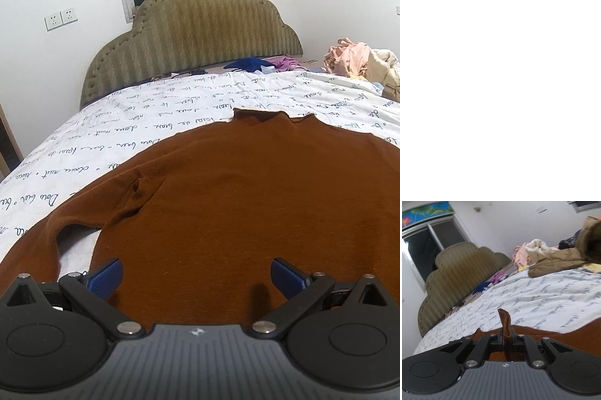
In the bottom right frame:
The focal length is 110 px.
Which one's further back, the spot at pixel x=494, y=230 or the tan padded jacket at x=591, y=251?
the spot at pixel x=494, y=230
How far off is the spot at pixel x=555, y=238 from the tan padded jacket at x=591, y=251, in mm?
1642 millimetres
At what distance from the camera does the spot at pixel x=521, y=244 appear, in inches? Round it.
80 inches
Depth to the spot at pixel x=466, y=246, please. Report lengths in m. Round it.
1.63 metres
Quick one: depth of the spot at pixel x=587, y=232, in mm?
280 millimetres
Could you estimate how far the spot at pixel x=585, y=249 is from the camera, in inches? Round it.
13 inches
